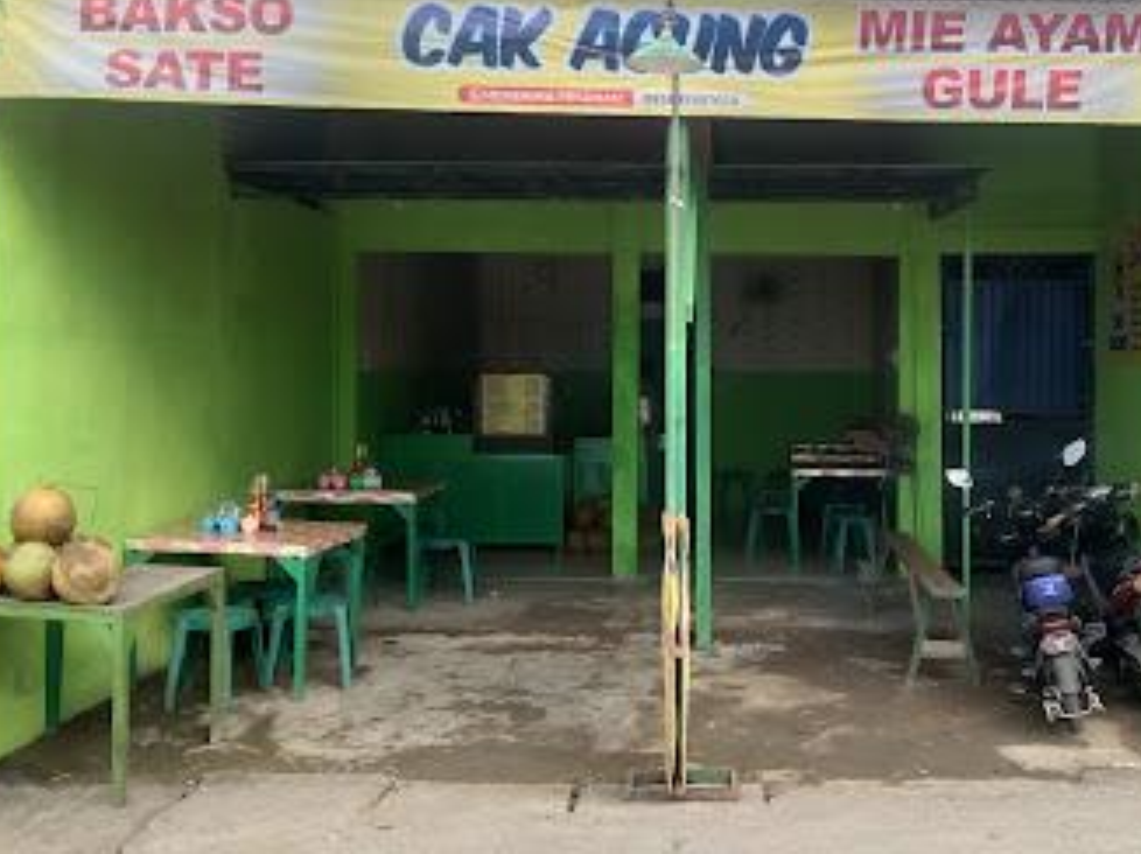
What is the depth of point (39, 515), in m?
5.758
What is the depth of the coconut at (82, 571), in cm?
558.6
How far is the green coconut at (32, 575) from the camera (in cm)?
559.0
